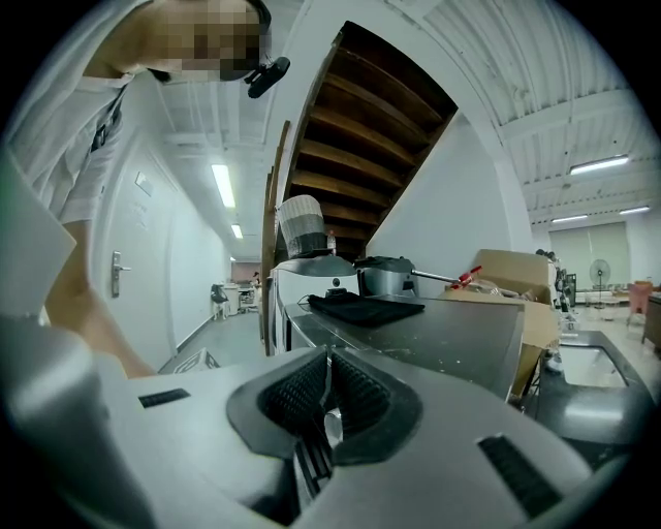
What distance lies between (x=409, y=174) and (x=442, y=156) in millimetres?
402

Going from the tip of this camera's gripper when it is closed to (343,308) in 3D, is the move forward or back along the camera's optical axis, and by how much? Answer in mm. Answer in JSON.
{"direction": "forward", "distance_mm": 335}

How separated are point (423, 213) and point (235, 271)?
434.9 centimetres

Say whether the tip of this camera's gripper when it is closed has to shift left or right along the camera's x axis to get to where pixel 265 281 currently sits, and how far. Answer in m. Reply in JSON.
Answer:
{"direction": "left", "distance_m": 0.763}

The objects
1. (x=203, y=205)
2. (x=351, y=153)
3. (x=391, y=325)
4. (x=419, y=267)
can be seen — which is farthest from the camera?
(x=203, y=205)

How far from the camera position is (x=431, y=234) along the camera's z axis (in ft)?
4.633

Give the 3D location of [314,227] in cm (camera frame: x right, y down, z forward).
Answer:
(-11.1, -28.7, 110.0)

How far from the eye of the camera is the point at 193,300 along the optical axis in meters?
2.080

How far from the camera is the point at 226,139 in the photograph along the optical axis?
3.761ft

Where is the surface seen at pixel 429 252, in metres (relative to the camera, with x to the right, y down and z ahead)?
(1.019, -0.155, 1.441)

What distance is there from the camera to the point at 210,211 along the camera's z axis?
2695 mm

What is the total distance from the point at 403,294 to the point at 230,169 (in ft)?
9.105

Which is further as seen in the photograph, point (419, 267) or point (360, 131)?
point (419, 267)

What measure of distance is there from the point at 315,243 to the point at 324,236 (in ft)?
0.376

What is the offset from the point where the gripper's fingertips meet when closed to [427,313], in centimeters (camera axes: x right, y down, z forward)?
(25.8, 6.6, 25.1)

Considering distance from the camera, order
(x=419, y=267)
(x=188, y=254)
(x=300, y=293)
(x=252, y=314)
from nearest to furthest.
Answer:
(x=300, y=293) → (x=419, y=267) → (x=188, y=254) → (x=252, y=314)

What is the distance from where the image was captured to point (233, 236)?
3713 mm

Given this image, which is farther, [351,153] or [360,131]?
[351,153]

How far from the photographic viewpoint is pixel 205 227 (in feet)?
8.464

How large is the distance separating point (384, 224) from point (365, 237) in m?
0.327

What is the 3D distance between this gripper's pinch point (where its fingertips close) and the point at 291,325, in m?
0.265

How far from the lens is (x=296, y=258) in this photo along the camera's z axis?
41.15 inches

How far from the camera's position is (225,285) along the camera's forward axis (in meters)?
3.496

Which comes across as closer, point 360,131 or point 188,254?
point 360,131

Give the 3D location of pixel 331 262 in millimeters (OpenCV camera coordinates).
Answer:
(7, -28, 947)

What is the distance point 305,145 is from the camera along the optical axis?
41.59 inches

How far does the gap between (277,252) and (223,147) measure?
1381 mm
